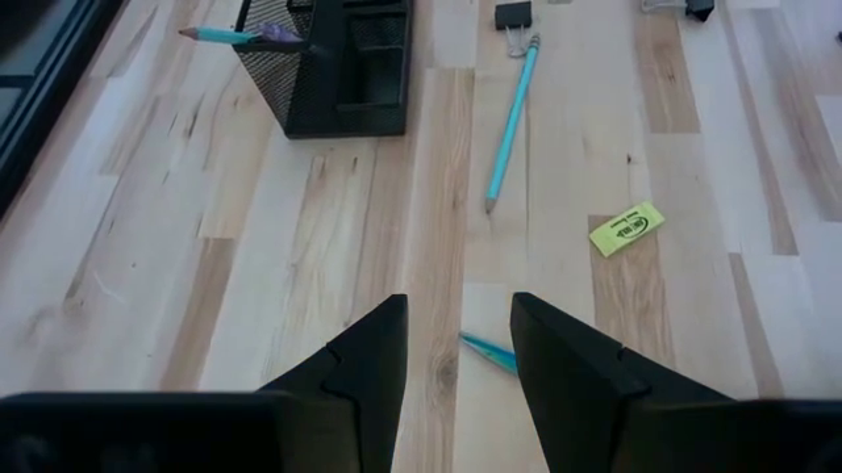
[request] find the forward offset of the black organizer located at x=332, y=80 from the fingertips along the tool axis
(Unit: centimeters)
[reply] 24.8 cm.
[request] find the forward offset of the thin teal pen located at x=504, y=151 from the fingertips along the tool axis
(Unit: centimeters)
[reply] 24.6 cm.
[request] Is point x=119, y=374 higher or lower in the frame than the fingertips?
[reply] Lower.
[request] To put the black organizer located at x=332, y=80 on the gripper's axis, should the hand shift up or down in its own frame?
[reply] Up.
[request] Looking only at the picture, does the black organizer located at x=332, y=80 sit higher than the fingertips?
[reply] Yep.
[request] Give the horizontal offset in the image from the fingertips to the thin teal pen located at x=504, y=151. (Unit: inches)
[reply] 2.1 in to the right.
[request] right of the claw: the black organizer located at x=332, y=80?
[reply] Nope.
